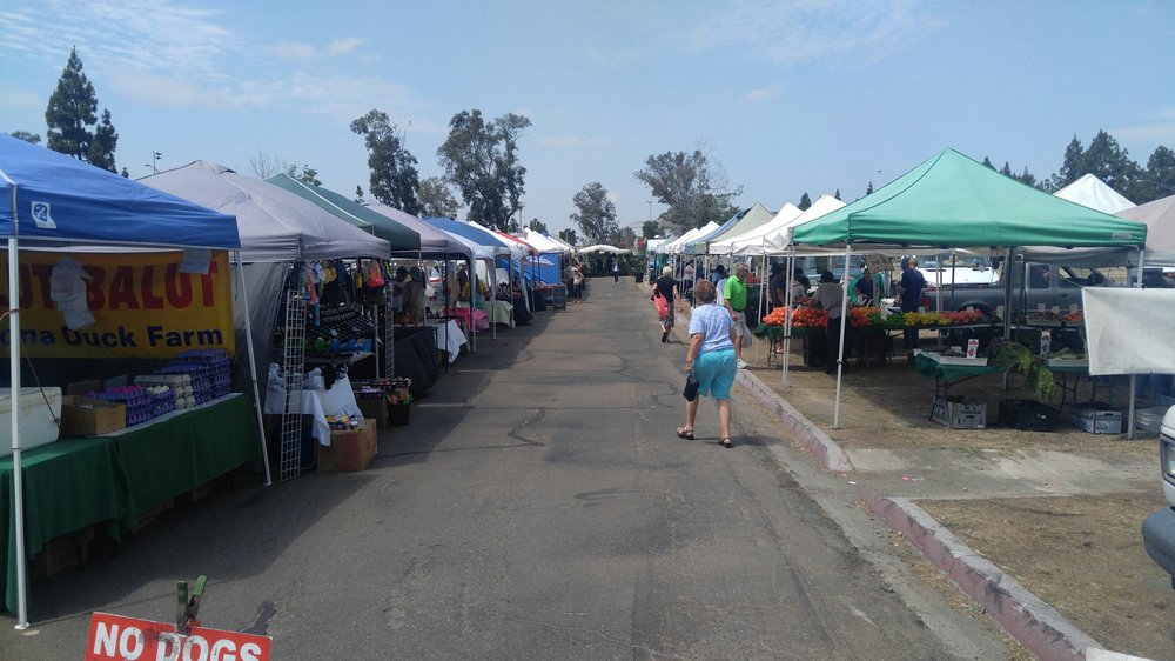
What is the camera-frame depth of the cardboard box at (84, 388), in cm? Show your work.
Edge pixels: (64, 390), (103, 385)
Actual span parallel to the image plane ≈ 30.7 cm
Apparent span = √((103 − 64)² + (390 − 385)²) = 39 px
Focal length ≈ 810 px
Depth = focal length × actual span ÷ apparent span = 810 × 30.7 ÷ 39 = 637.6 cm
